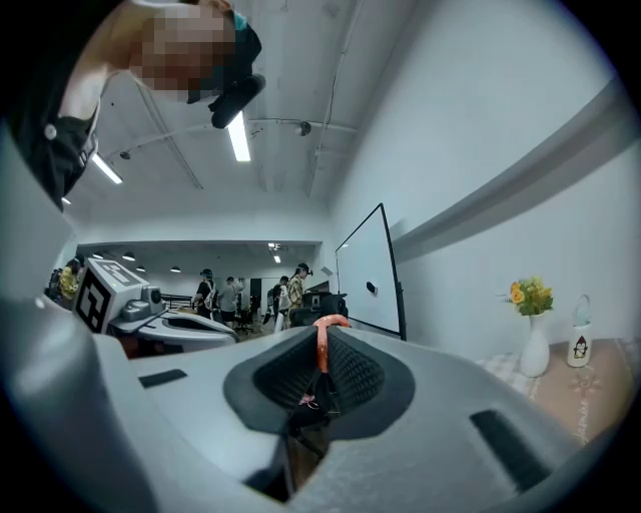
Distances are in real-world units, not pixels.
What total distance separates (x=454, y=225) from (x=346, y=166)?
1.837m

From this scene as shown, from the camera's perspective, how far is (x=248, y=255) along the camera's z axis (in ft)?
16.304

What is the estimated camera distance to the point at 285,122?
145.7 cm

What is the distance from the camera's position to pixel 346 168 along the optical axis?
6.922ft

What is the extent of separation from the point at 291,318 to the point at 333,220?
2.020 m

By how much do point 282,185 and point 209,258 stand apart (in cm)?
393.6

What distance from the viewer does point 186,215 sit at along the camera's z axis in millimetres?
2479

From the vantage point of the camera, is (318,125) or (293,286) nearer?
(318,125)

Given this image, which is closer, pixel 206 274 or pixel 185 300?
pixel 206 274

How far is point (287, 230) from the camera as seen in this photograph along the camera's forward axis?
2.885 metres

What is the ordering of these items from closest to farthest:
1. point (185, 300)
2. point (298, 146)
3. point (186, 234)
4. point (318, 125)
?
point (318, 125) → point (298, 146) → point (186, 234) → point (185, 300)

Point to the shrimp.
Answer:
[323, 348]

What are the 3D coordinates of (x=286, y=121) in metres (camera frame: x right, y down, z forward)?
(-0.421, -1.547, 1.445)

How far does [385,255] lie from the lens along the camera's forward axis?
1000 millimetres

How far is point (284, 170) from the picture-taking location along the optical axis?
2545 mm

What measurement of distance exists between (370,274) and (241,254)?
16.119 ft

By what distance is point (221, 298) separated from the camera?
10.816 ft

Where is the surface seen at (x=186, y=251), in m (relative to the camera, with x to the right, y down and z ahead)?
(-5.022, 0.003, 4.498)
